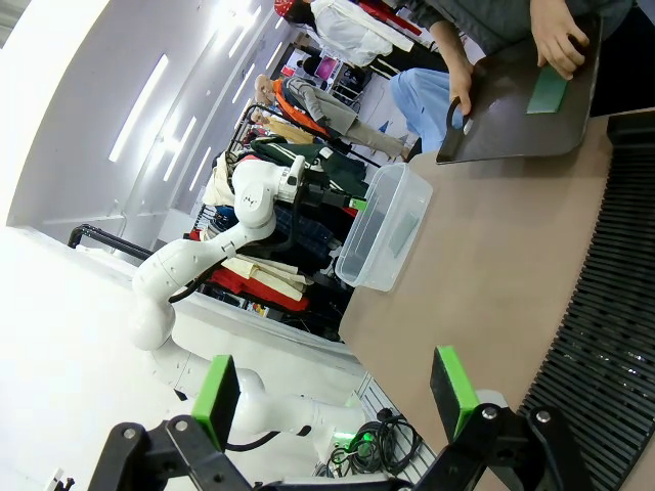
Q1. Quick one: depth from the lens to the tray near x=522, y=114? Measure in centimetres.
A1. 58.5

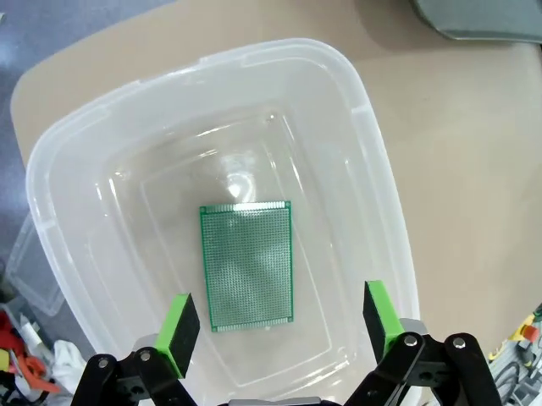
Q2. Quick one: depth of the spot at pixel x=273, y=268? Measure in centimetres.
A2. 28.0

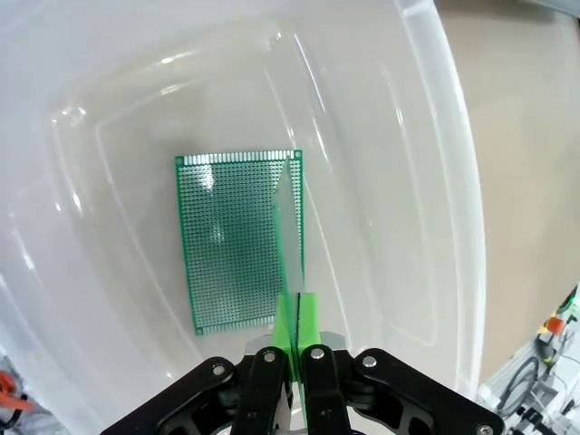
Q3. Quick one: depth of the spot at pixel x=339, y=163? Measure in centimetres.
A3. 22.6

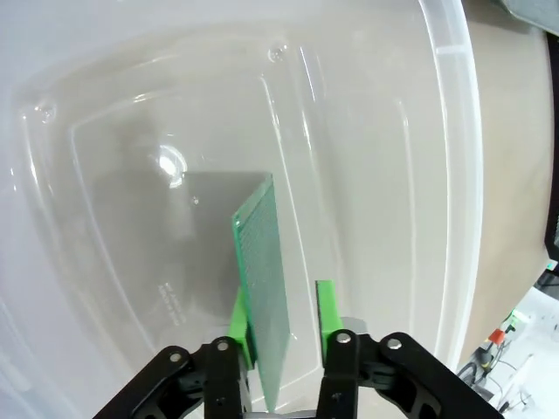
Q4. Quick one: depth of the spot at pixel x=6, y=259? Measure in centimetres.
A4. 13.1

